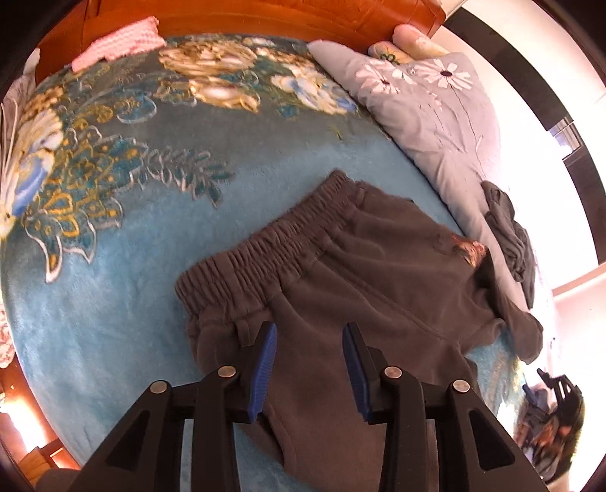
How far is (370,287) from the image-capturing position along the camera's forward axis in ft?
0.690

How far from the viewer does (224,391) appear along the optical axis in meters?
0.063

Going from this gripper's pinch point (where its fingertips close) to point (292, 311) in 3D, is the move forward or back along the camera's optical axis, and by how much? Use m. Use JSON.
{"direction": "forward", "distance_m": 0.048}

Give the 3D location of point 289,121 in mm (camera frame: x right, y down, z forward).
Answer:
(-23, -210, 291)

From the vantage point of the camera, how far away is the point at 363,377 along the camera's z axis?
2.89 inches

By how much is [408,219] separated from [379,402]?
0.759 ft

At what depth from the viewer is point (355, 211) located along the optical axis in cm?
23.9

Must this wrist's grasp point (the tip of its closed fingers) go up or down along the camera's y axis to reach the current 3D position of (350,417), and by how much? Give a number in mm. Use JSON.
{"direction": "down", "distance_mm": 86}

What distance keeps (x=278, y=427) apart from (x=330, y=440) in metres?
0.045

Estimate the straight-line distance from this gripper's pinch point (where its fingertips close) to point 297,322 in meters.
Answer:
0.047

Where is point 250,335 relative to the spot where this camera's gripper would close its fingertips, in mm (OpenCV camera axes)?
(-39, 14, 29)

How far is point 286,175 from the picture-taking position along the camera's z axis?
0.245m

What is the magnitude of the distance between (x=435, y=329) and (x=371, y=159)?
0.901 ft

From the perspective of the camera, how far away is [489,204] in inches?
18.34

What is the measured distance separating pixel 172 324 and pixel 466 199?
1.699ft

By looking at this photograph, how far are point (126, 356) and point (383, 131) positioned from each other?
534mm

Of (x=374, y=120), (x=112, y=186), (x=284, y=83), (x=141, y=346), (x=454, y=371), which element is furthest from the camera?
(x=374, y=120)

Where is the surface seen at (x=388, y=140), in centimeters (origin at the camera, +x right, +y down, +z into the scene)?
(16.7, -25.6, 40.3)

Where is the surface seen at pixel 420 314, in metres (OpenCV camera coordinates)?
(0.117, 0.049, 0.216)

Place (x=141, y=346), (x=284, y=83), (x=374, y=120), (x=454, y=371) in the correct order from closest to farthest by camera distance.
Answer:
(x=141, y=346), (x=454, y=371), (x=284, y=83), (x=374, y=120)

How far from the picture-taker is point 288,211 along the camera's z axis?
0.223 metres

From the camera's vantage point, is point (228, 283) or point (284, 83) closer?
point (228, 283)

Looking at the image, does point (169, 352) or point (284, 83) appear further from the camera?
point (284, 83)

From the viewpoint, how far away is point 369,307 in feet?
0.652

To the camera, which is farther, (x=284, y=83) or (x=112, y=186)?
(x=284, y=83)

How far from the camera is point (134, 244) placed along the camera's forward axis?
0.149 m

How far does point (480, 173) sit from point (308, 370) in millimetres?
780
